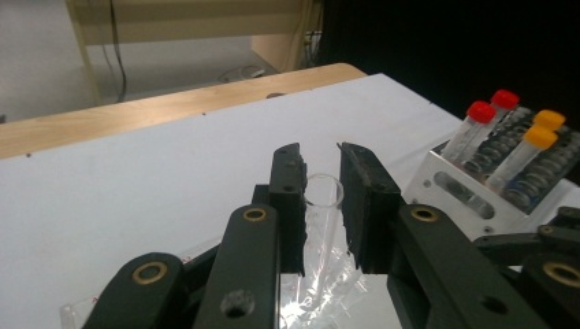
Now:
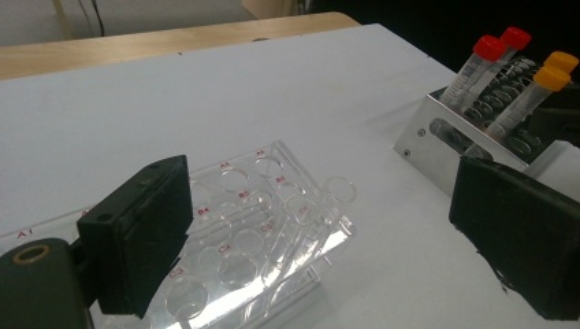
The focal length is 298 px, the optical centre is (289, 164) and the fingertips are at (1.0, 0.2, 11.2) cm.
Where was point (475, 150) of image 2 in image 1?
[477, 199]
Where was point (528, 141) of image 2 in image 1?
[527, 192]
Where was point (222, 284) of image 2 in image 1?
out of view
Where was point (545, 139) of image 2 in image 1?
[543, 188]
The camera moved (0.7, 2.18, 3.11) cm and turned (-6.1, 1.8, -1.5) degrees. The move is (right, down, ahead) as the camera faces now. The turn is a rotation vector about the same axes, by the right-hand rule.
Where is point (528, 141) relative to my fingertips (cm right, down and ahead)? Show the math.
In image 1: (527, 192)
Lens distortion: small
With the camera's turn undone = (527, 192) rotated by (6.1, -1.8, 1.5) degrees = (510, 166)
Parallax in y = 166 − 141 = 25 px
Pixels from centre = 166 − 164 = 2 px
Depth = (focal length × move down − pixels from centre × move ahead) / parallax = (298 × 2.18 − 2 × 3.11) / 25 = (649.64 − 6.22) / 25 = 643.42 / 25 = 25.7 cm
Right of the camera ≈ 20.8 cm
Down from the camera ≈ -2.0 cm
Offset = (right, down, depth) − fingertips = (20.8, -2.0, 25.7) − (1.0, 0.2, 11.2) = (19.8, -2.2, 14.5) cm
If I closed now, would that point be between the fingertips? no
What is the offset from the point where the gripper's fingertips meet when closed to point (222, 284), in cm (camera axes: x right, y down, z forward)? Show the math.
In image 1: out of view, so can't triangulate
Estimated depth ≈ 13.3 cm
Right of the camera = (x − centre x) × depth / focal length = (222 − 289) × 13.3 / 298 = -3.0 cm
Down from the camera = (y − centre y) × depth / focal length = (284 − 164) × 13.3 / 298 = 5.4 cm
Offset = (right, down, depth) − fingertips = (-3.0, 5.4, 13.3) − (1.0, 0.2, 11.2) = (-4.0, 5.2, 2.1) cm
If I closed now, would that point be between the fingertips? no
